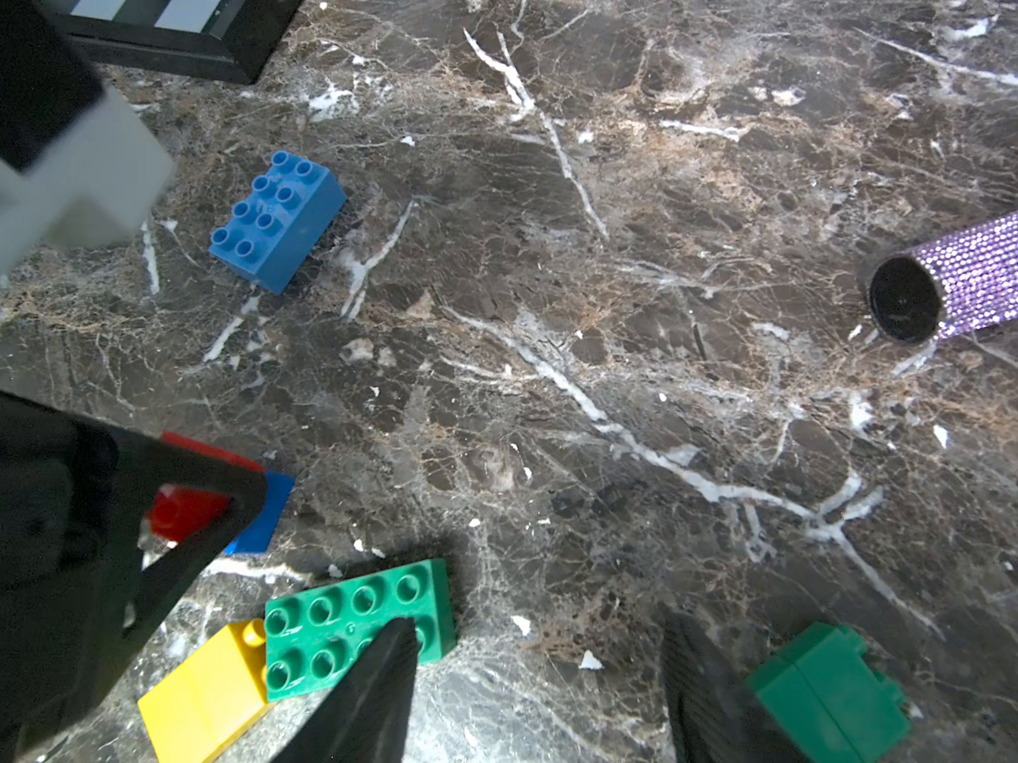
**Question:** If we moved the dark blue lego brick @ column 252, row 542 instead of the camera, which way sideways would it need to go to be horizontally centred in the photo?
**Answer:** right

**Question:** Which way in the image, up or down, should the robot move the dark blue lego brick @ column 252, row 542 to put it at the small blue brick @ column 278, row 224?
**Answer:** up

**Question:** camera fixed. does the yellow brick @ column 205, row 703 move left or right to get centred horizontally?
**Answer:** right

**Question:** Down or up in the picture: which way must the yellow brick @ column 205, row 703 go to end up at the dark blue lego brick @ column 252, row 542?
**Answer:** up

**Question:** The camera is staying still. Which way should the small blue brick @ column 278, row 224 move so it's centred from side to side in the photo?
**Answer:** right

